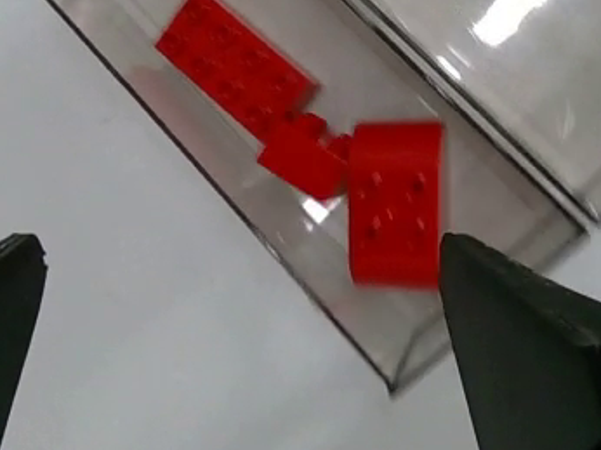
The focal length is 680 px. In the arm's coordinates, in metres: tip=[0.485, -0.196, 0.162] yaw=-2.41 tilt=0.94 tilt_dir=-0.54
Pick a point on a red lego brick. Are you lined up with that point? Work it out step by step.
Red lego brick: pixel (209, 44)
Where the gripper would land if lowered vertically: (348, 220)
Offset right in the picture ≈ -0.061 m
Offset up in the picture ≈ 0.068 m
Picture right, in the arm's axes = (cos(yaw), sin(yaw)) = (cos(-2.41), sin(-2.41)) = (-0.744, -0.668)
Picture up, in the arm's axes = (-sin(yaw), cos(yaw)) = (0.668, -0.744)
Move = offset right × picture right + offset up × picture up = -0.061 × (-0.744, -0.668) + 0.068 × (0.668, -0.744) = (0.091, -0.010) m
Target = tip + move = (0.485, -0.196) + (0.091, -0.010) = (0.576, -0.206) m
Distance to move = √(0.091² + (-0.010)²) = 0.092 m
Lined up (within 0.02 m)? 0.092 ≥ 0.02, so no
